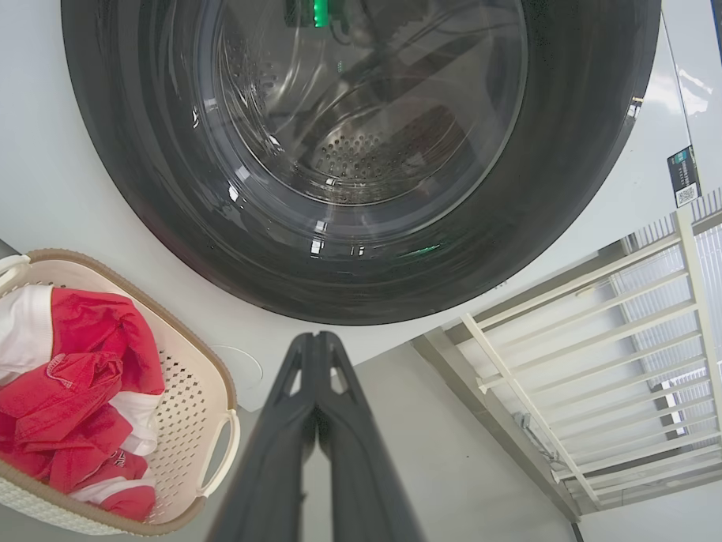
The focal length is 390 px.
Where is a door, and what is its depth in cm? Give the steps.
Location: (580, 197)
Opposite edges: (103, 162), (614, 162)
Apparent size = 614 − 103 = 511 px
Real size ≈ 47.0 cm
Distance = focal length × real size ÷ apparent size = 390 × 47.0 ÷ 511 = 35.9 cm
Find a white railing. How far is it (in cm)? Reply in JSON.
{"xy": [613, 356], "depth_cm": 174.2}
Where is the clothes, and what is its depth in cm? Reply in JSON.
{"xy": [59, 389], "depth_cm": 33.6}
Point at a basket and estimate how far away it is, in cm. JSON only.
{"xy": [193, 378], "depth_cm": 50.4}
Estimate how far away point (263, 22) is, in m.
0.36
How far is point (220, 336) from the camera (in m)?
0.55
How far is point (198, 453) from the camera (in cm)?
43.3
